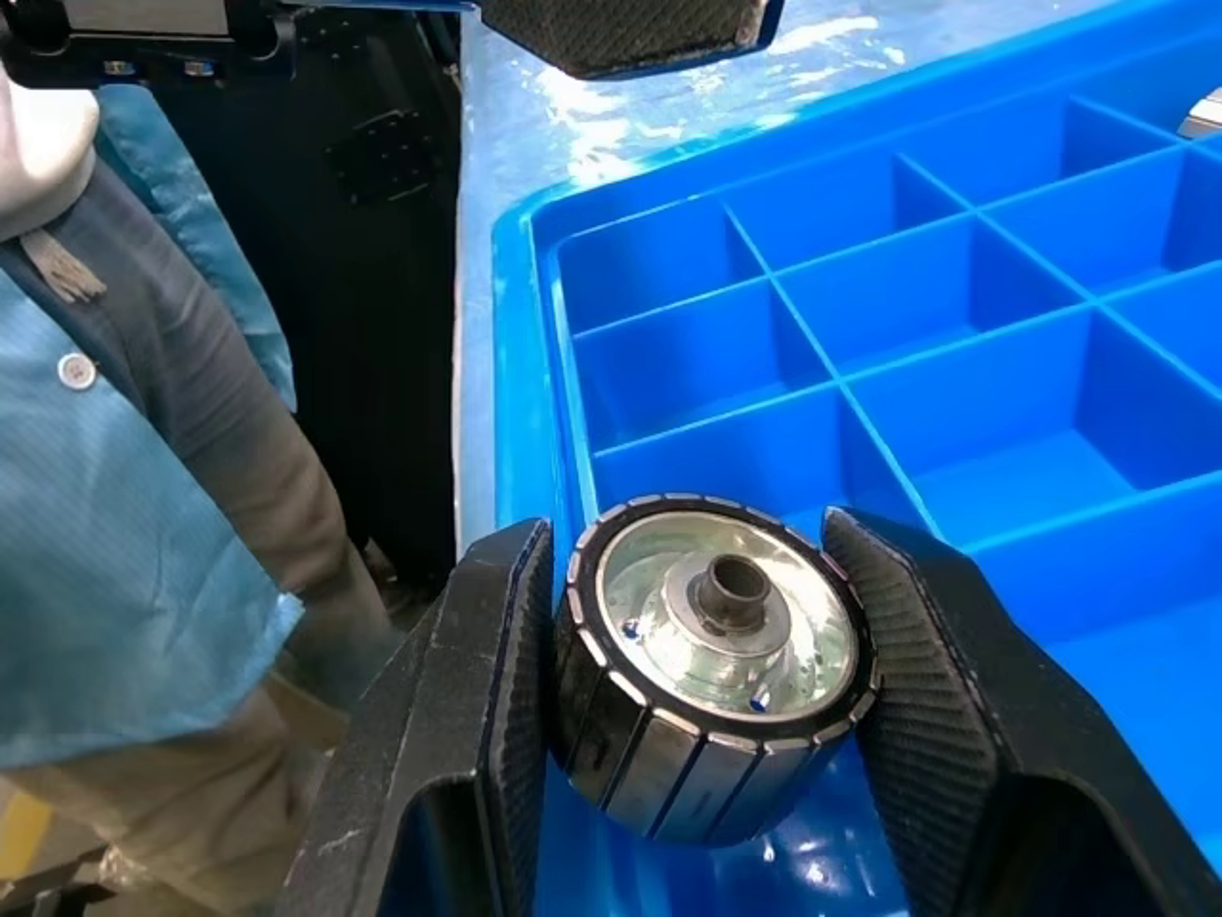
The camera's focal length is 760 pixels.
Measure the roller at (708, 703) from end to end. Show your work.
Actual size ≈ 3.8 cm
Edge pixels: (680, 843), (749, 508)
Size in pixels = √((749 - 680)² + (843 - 508)²) = 342 px
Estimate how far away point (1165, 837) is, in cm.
5.5
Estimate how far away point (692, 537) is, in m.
0.090
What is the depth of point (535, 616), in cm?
8.3
